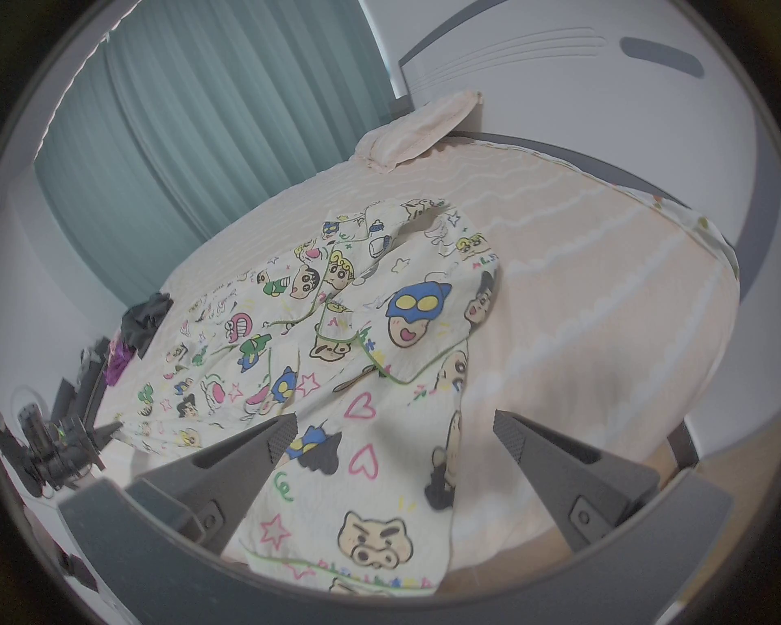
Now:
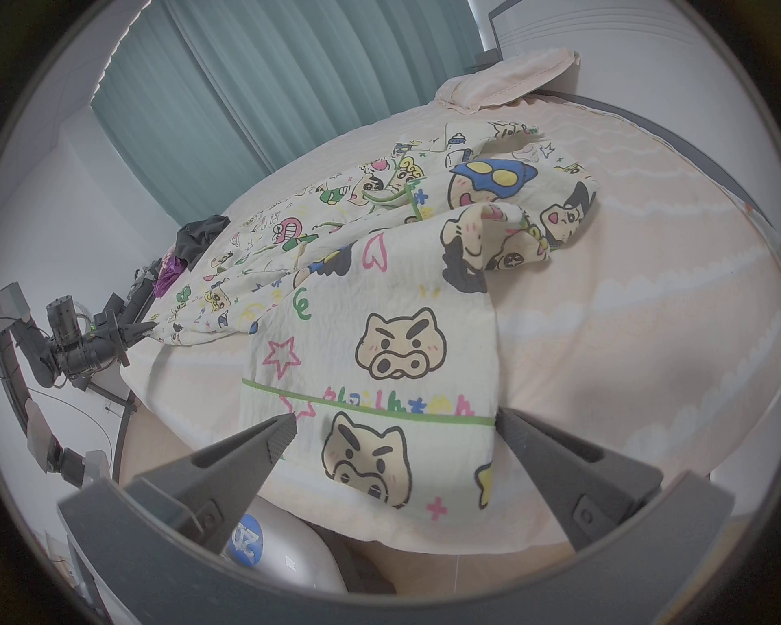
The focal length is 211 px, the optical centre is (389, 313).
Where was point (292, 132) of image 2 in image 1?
[224, 195]
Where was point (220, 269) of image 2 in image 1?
[178, 366]
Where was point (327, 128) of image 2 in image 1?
[257, 190]
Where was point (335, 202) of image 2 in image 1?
[278, 293]
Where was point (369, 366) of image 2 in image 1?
moved
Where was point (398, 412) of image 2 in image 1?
moved
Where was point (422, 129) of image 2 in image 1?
[346, 196]
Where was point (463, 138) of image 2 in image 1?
[381, 225]
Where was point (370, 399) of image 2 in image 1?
moved
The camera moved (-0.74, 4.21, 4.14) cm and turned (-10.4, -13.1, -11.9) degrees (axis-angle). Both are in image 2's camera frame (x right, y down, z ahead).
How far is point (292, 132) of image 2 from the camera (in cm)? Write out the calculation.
Same point in image 1: (224, 195)
Lens distortion: too large to triangulate
Depth by eye ~ 116.3 cm
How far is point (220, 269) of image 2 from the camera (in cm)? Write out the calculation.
Same point in image 1: (178, 366)
Lens distortion: too large to triangulate
Depth by eye ~ 33.2 cm
